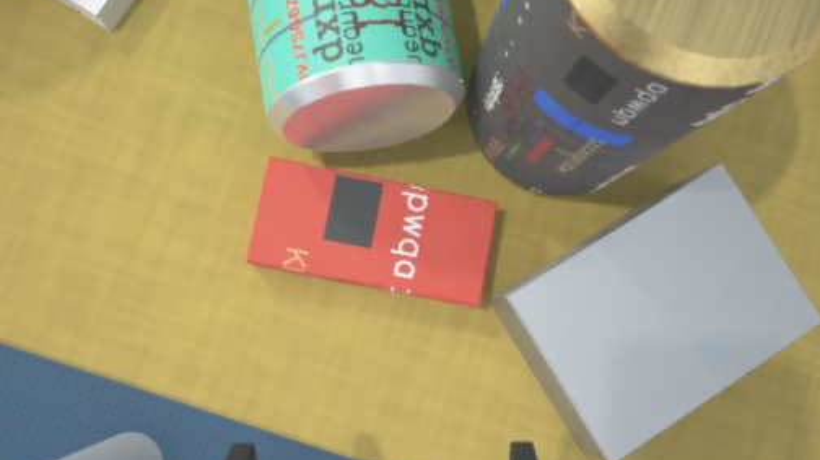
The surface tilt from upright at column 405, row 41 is 68 degrees.
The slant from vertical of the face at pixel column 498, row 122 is 0 degrees.
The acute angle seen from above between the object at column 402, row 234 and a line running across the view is 11 degrees.
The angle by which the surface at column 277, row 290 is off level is 0 degrees.
